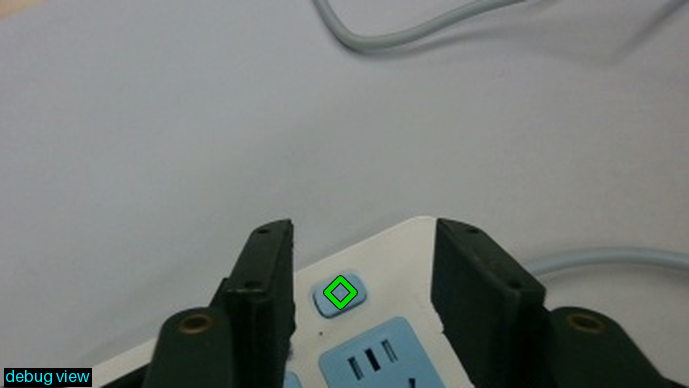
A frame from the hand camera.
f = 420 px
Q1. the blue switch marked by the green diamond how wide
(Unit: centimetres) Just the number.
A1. 1.2

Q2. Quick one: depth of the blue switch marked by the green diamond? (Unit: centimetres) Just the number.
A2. 15.1

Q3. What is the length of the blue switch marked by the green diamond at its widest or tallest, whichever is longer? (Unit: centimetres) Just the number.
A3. 1.9

